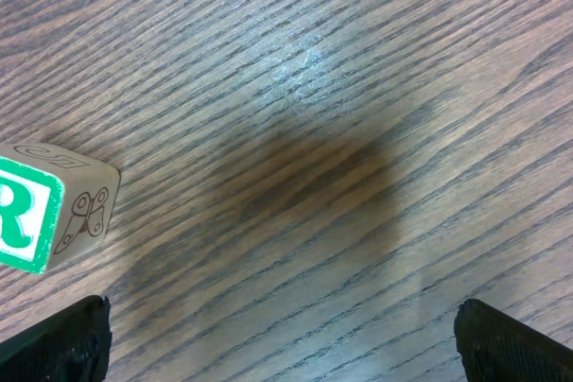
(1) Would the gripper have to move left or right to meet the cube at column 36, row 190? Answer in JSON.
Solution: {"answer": "left"}
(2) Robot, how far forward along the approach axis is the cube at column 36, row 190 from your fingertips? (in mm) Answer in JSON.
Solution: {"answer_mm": 12}
